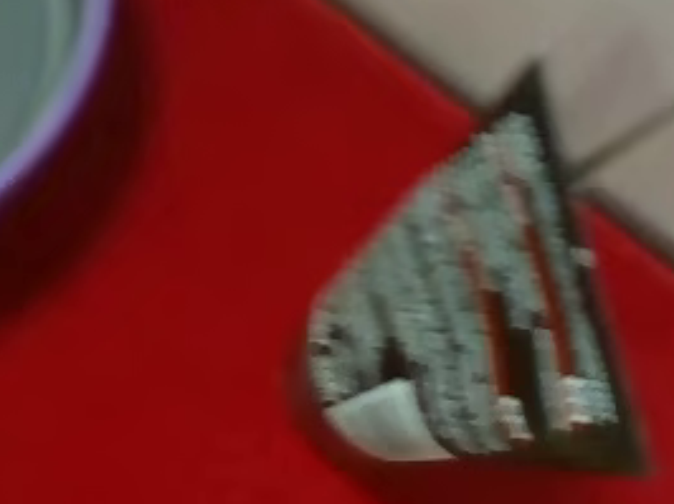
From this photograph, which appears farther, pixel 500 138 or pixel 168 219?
pixel 168 219

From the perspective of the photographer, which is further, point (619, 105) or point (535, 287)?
point (619, 105)

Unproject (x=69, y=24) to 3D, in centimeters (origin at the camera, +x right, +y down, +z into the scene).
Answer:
(-6.4, -5.4, 37.2)

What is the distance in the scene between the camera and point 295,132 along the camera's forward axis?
393mm

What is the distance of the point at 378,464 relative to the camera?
37.8 centimetres

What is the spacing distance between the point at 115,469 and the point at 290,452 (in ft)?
0.139

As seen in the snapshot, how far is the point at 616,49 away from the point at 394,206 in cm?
6.9

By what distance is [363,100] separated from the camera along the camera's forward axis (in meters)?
0.401

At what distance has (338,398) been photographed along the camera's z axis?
13.34 inches

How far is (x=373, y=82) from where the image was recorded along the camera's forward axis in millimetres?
403

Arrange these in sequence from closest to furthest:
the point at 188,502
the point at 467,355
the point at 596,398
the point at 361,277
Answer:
the point at 596,398 < the point at 467,355 < the point at 361,277 < the point at 188,502

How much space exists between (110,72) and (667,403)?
0.550ft

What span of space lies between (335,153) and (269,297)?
43 millimetres

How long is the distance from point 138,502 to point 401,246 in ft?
0.323

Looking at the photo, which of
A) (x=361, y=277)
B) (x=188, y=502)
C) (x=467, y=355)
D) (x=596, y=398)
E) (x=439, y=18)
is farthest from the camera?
(x=439, y=18)

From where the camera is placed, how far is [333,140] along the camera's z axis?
39.5cm

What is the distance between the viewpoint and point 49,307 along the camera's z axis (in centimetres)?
36.4

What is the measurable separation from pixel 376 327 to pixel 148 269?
0.077 metres

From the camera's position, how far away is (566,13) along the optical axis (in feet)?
1.210

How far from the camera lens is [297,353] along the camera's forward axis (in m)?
0.379

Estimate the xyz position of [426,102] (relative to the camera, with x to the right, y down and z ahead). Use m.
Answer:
(0.024, -0.039, 0.405)

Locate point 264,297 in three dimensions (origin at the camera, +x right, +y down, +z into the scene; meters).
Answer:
(-0.018, 0.011, 0.380)
